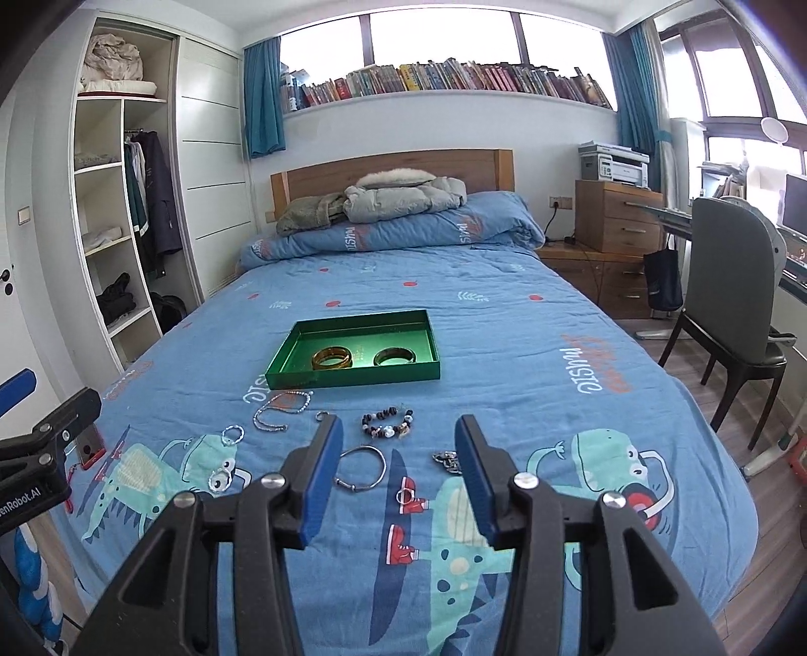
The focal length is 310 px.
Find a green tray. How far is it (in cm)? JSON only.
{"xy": [353, 376], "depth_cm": 50.3}
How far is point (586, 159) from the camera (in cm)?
144.9
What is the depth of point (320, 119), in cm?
161.7
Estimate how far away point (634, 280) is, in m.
1.484
